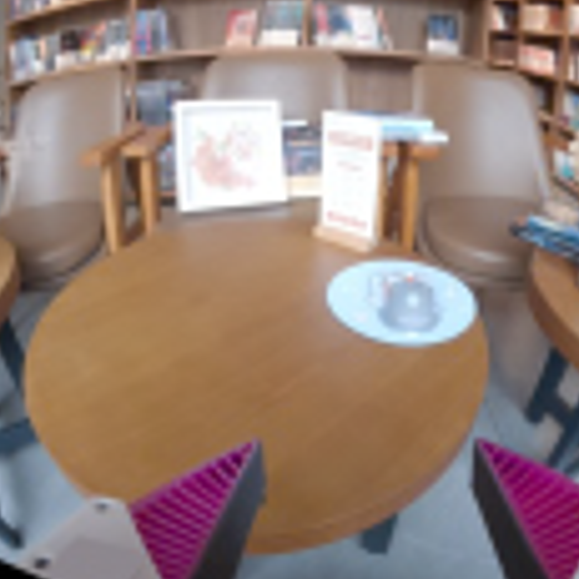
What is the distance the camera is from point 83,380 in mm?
459

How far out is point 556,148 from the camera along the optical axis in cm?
277.6

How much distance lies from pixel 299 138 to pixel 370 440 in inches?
38.21

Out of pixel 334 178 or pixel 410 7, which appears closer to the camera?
pixel 334 178

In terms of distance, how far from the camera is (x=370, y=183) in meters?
0.656

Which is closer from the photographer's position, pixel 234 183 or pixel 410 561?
pixel 410 561

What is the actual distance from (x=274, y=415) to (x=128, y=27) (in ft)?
7.109

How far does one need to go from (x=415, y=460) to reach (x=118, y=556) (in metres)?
0.333

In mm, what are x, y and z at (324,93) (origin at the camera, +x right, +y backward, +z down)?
(85, -1199, -572)

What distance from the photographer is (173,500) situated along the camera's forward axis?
115 millimetres

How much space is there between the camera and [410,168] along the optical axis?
39.15 inches

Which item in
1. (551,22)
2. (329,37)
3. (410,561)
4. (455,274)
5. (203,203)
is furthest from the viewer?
(551,22)

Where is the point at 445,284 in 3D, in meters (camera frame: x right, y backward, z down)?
(0.223, -0.607, -0.007)

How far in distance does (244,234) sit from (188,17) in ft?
6.187

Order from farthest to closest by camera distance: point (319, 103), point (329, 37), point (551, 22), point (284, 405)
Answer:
point (551, 22), point (329, 37), point (319, 103), point (284, 405)

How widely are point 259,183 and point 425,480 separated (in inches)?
35.62

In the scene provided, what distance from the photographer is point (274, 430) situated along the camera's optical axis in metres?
0.403

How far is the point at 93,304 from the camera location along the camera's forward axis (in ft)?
1.926

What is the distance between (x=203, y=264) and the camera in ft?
2.219

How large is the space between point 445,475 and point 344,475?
2.304 feet

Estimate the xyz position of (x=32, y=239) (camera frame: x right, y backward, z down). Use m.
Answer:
(-0.690, -1.011, -0.124)

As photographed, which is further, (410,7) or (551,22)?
(551,22)

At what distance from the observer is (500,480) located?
11.4 cm
